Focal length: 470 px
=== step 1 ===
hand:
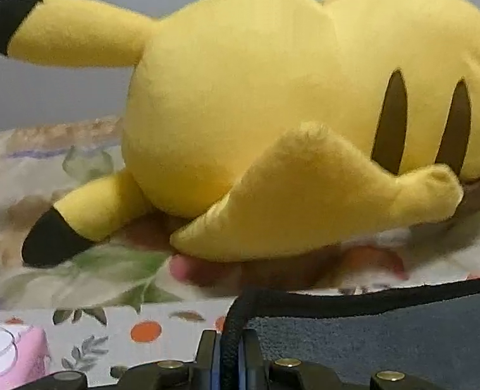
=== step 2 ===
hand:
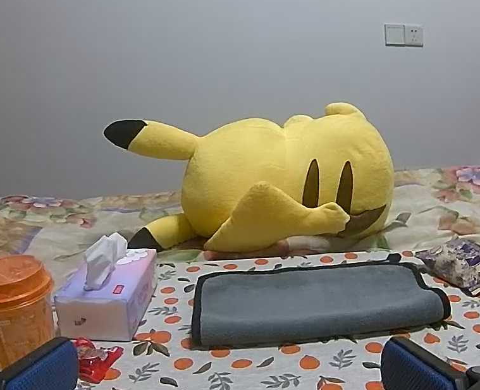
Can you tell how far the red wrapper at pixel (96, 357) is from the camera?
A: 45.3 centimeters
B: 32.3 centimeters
A
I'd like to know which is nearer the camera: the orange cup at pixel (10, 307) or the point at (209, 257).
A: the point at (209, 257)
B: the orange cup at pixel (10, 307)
B
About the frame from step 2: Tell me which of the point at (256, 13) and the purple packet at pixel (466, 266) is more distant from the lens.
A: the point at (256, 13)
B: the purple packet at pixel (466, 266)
A
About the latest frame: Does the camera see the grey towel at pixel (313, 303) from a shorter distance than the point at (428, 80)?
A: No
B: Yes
B
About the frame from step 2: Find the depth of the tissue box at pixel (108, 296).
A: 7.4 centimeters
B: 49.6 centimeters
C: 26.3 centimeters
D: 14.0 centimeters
B
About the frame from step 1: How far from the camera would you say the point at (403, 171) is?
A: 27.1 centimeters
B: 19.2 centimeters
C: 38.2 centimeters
C
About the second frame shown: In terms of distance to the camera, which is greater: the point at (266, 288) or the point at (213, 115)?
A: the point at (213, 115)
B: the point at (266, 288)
A
